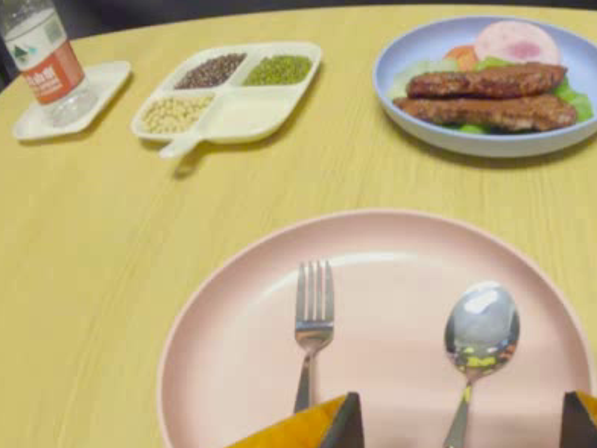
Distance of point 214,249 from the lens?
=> 32.1 centimeters
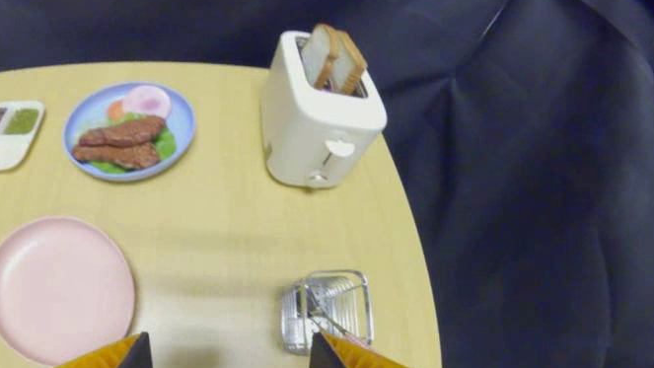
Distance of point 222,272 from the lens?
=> 36.7 centimeters
